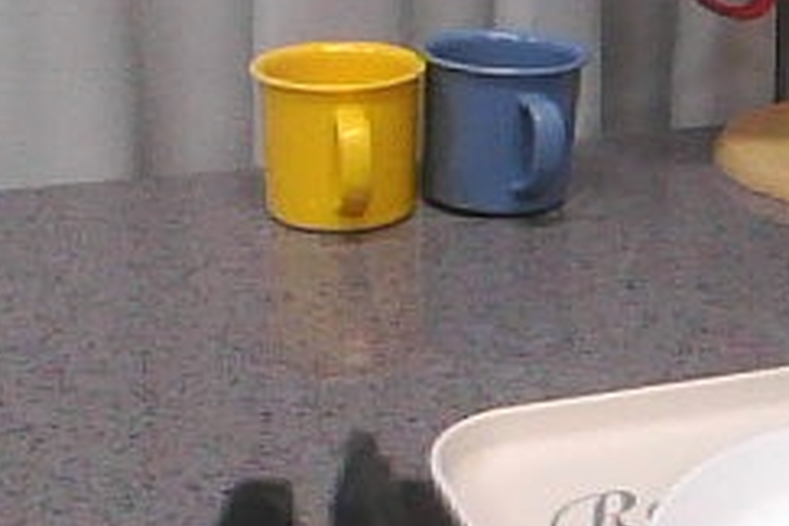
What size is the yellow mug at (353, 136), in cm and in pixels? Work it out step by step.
Actual size: about 6.7 cm
Opposite edges: (264, 136), (417, 136)
Apparent size = 417 - 264 = 153 px
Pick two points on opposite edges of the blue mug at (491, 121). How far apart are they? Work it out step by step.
Actual size: about 6.7 cm
Opposite edges: (428, 120), (574, 123)
Apparent size = sqrt((574 - 428)^2 + (123 - 120)^2) = 146 px
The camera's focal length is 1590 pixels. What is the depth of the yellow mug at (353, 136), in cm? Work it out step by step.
Distance = focal length * actual size / apparent size = 1590 * 6.7 / 153 = 69.6 cm
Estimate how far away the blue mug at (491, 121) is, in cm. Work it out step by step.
Distance = focal length * actual size / apparent size = 1590 * 6.7 / 146 = 73.0 cm
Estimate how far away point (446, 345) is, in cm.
58.5
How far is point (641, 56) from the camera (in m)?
0.831
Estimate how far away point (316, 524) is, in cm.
46.8
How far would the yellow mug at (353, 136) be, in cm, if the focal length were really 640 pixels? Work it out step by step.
Distance = focal length * actual size / apparent size = 640 * 6.7 / 153 = 28.0 cm
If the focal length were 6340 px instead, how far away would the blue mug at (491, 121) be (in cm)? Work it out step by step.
Distance = focal length * actual size / apparent size = 6340 * 6.7 / 146 = 290.9 cm
